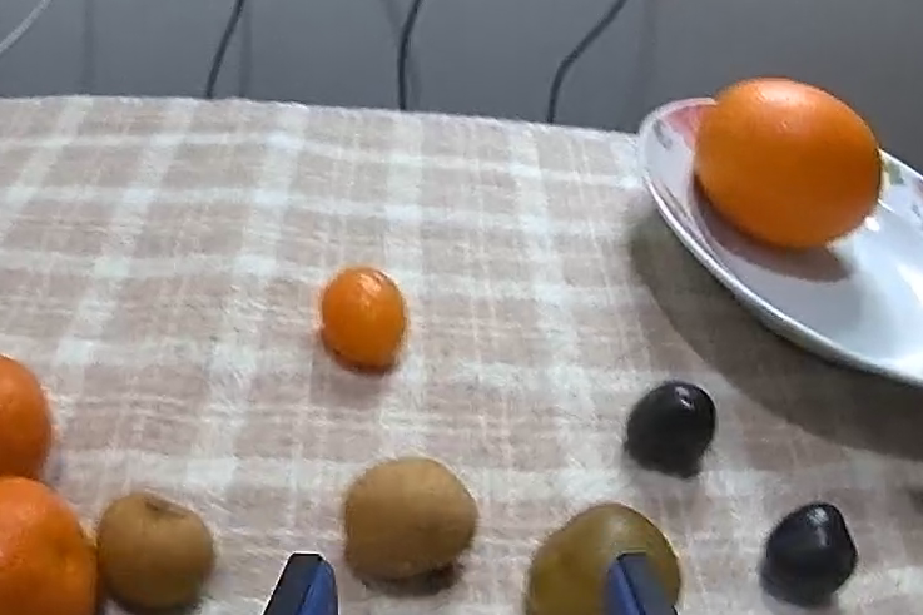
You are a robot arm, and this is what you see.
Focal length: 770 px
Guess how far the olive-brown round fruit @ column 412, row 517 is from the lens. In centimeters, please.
Roughly 15.9 centimeters.
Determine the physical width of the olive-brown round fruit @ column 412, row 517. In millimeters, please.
Around 29 millimeters across.
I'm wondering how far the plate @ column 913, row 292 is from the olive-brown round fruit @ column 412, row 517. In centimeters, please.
Roughly 24.6 centimeters in a straight line.
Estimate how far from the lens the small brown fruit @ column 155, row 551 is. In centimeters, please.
Somewhere near 14.7 centimeters.
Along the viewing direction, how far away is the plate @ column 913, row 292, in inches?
Looks like 11.3 inches.
